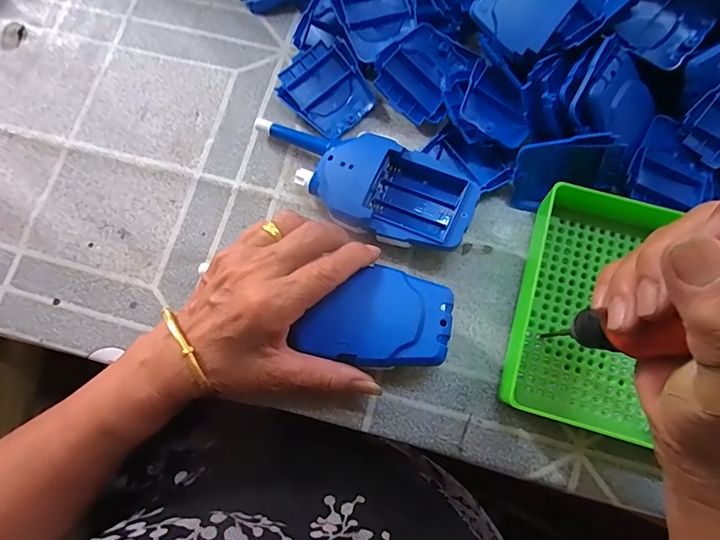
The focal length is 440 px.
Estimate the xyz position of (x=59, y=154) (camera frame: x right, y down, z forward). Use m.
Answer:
(-0.222, -0.085, 0.328)

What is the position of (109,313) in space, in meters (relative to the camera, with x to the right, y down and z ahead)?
(-0.173, 0.030, 0.305)

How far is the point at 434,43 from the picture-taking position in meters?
0.32

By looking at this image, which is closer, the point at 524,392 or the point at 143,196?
the point at 524,392

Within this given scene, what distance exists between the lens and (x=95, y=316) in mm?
305

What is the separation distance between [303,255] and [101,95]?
0.22 meters

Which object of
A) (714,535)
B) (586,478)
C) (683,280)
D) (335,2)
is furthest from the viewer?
(335,2)

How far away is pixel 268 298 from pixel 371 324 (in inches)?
2.49

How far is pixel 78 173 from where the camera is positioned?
1.071 ft

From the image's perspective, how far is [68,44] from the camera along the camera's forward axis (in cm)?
34.3

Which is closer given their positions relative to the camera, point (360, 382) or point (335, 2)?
point (360, 382)

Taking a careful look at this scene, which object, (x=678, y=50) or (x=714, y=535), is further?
(x=678, y=50)

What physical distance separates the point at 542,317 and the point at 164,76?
32.7cm

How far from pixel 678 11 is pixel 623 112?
8.2cm

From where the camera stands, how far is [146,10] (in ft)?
1.15

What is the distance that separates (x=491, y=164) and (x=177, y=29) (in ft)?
0.87

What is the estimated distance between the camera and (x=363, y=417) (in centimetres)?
28.8

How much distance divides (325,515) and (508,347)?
154 millimetres

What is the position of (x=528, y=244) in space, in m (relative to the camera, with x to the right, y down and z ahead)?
(0.118, -0.017, 0.308)

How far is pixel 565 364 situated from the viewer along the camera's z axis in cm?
28.5

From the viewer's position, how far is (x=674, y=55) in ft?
0.94

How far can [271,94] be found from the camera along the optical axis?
13.21 inches

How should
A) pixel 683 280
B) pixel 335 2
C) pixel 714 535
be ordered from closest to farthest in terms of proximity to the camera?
pixel 683 280
pixel 714 535
pixel 335 2
